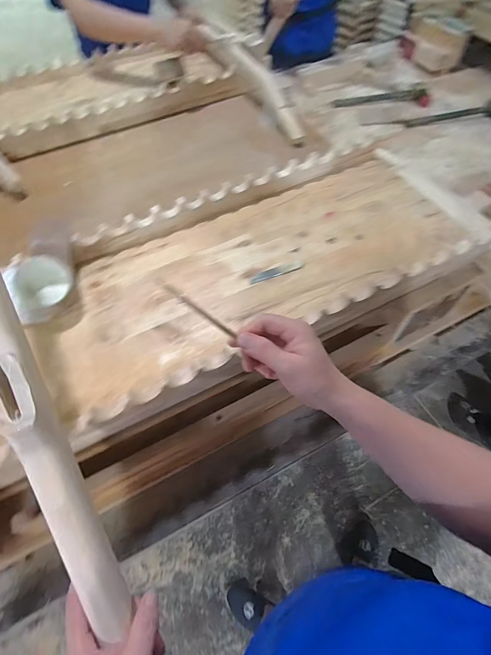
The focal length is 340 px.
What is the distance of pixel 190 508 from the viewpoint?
1.890 ft

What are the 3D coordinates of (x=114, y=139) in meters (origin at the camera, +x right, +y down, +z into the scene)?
(-0.341, -0.488, 0.887)

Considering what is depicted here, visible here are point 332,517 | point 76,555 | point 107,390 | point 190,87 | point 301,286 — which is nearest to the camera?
point 76,555

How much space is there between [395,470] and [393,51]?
1.613 meters

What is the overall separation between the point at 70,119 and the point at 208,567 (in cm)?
139.0

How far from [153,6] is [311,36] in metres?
0.608

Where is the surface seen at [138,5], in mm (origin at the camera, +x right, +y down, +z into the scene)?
(-312, -942, 996)

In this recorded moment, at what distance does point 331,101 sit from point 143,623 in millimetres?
1408

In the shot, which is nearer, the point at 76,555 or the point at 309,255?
the point at 76,555

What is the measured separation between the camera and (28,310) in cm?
55.1

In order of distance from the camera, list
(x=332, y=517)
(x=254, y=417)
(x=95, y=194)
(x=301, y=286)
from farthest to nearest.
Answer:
(x=332, y=517), (x=95, y=194), (x=254, y=417), (x=301, y=286)

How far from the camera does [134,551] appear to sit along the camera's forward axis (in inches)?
21.68

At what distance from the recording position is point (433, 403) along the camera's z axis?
136.6cm

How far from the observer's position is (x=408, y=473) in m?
0.327

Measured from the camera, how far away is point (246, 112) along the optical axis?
2.977 ft

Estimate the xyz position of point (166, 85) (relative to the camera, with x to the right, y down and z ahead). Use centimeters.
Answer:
(-21.3, -64.9, 91.5)

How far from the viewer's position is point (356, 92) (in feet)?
3.983

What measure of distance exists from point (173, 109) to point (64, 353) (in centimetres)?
74.6

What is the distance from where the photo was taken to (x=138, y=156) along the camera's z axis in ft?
2.764

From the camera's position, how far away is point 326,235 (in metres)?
0.637

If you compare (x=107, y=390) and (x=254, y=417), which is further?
(x=254, y=417)

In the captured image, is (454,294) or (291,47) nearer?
(454,294)

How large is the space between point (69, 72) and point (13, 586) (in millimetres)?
1282
